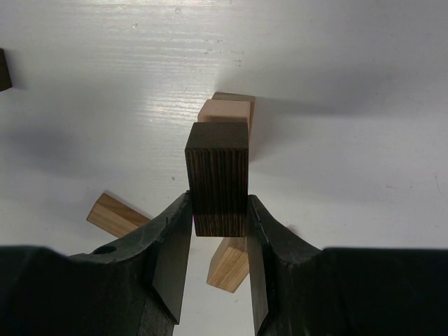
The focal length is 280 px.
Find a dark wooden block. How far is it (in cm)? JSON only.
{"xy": [217, 150], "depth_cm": 12.9}
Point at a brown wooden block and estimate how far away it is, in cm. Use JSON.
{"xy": [113, 216], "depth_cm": 25.5}
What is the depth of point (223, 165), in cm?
13.3
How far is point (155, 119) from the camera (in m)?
0.214
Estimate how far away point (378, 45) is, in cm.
17.1
